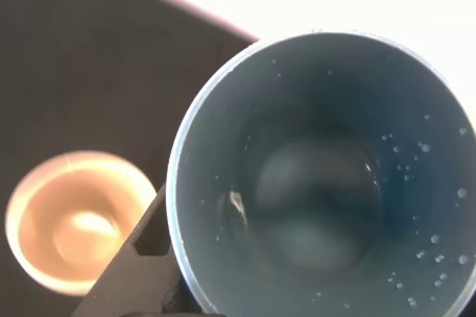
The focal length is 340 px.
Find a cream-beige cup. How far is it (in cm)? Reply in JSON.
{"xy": [77, 232], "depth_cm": 26.9}
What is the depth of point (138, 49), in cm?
34.7
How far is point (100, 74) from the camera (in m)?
0.32
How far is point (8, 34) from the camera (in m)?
0.29
